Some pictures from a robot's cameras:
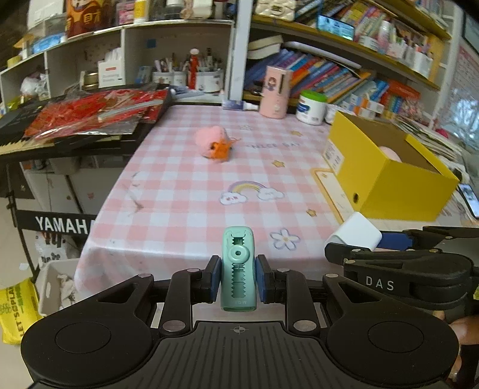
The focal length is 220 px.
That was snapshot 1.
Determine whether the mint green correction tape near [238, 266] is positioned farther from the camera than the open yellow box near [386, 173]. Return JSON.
{"estimate": false}
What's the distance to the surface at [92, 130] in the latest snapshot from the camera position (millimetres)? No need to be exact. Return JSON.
{"estimate_mm": 381}
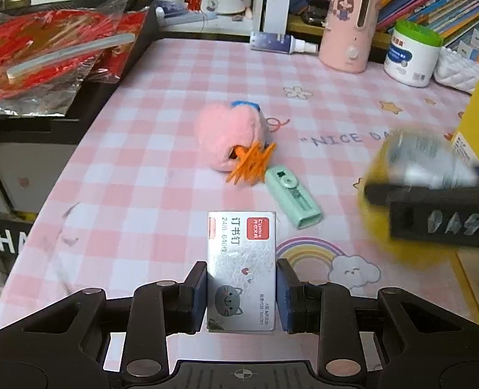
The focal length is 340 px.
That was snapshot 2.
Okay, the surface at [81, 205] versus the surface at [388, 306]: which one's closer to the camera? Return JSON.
{"estimate": "surface at [388, 306]"}
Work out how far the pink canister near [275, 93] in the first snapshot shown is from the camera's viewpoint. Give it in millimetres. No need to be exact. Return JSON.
{"estimate_mm": 609}
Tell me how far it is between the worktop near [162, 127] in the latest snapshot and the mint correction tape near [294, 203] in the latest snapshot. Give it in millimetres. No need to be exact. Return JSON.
{"estimate_mm": 177}
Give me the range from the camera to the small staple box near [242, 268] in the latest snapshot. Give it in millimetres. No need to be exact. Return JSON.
{"estimate_mm": 137}
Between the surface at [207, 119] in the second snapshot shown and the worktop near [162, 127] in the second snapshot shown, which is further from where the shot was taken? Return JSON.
{"estimate": "worktop near [162, 127] in the second snapshot shown"}
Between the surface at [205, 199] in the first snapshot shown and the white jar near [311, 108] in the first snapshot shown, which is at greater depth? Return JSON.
{"estimate": "white jar near [311, 108] in the first snapshot shown"}
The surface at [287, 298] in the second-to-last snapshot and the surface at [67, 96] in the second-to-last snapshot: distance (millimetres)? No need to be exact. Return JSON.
{"estimate_mm": 830}
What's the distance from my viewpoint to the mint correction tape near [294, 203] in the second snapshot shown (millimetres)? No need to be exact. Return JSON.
{"estimate_mm": 278}
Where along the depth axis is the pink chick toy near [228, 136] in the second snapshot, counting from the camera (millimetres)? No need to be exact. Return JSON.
{"estimate_mm": 285}
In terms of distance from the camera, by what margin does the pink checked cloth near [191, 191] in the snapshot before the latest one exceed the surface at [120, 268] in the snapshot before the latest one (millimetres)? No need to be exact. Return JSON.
{"estimate_mm": 82}
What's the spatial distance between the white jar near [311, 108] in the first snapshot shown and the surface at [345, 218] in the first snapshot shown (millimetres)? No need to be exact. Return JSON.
{"estimate_mm": 442}
